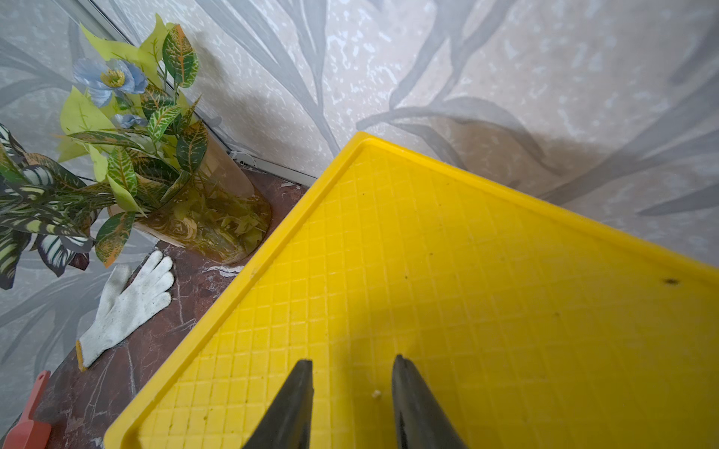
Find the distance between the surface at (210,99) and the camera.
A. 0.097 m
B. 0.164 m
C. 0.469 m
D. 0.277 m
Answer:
C
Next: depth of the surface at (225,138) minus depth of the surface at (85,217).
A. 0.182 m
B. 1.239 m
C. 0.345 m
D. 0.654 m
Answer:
C
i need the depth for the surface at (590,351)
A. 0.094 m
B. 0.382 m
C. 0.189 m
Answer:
A
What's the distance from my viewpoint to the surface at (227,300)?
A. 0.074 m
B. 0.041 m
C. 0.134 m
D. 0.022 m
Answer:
C
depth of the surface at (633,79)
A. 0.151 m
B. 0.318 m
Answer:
A
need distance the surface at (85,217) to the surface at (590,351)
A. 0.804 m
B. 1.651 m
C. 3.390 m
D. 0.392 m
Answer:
D
